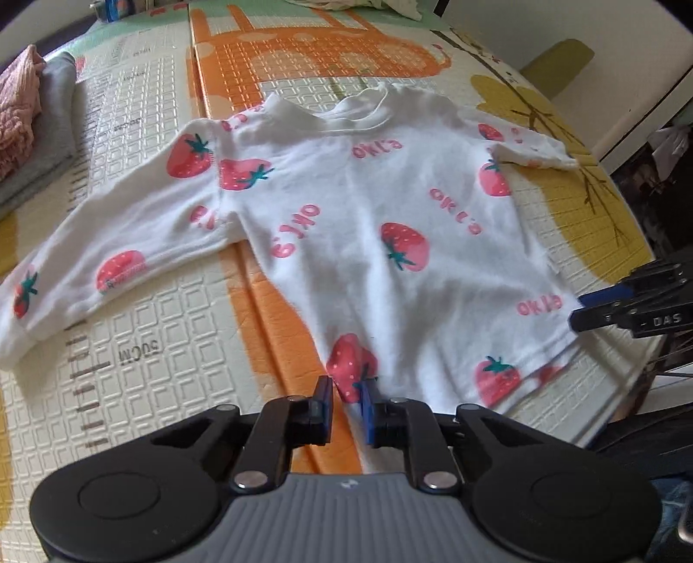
Operator: Please tell me the depth of the point at <470, 257> as seen from the camera. (in inches) Tell me briefly.
Robot: Around 9.0 inches.
Operator: What's the depth to the point at <235, 112>, in inches? Answer in a sentence.
Robot: The point at <235, 112> sits about 9.6 inches away.
Operator: Let me know the depth of the point at <581, 366>. (in inches) Tell me briefly.
Robot: 8.9 inches, roughly.
Operator: What margin of depth does the point at <363, 38> have over the point at <458, 144>, in inches? Tell me briefly.
Robot: 3.2 inches.
Operator: Depth of the point at <429, 400> from the viewer, in inches? Answer in a sentence.
Robot: I'd say 7.1 inches.
Operator: What is the distance between the point at <470, 257> and the point at <581, 366>, measured point to point, in inches? Tell me briefly.
Robot: roughly 5.7 inches
Operator: Camera-to-point at <416, 302> range, in inches? Answer in a sentence.
Robot: It's 7.8 inches away.
